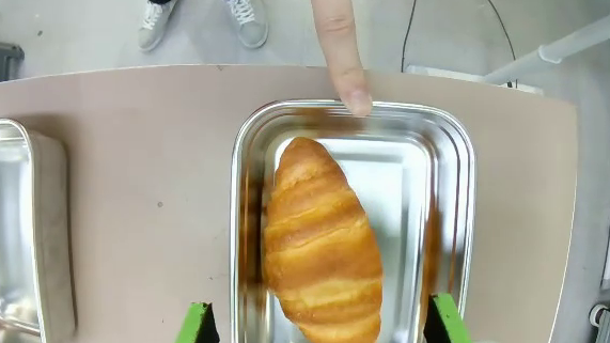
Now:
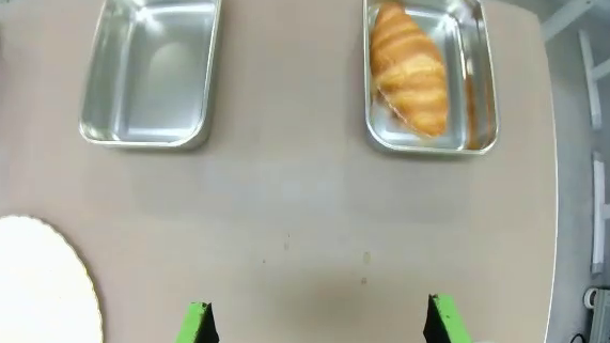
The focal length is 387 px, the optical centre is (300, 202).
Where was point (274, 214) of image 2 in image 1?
out of view
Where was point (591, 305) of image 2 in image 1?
[596, 323]
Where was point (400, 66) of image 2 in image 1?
[297, 290]
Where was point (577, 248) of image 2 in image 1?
[588, 263]
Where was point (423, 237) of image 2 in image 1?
out of view
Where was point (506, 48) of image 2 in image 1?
[513, 184]
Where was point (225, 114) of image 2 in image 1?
[90, 301]
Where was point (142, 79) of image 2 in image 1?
[3, 240]
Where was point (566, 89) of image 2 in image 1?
[593, 82]
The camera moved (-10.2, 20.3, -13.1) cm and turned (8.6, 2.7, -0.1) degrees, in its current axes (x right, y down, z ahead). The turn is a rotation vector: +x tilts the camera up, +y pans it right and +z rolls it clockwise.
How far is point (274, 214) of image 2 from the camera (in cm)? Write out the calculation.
Same point in image 1: out of view, so can't triangulate
Depth: about 36.7 cm
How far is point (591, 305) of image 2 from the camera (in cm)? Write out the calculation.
Same point in image 1: (596, 323)
Lens distortion: too large to triangulate
Depth: about 117.0 cm
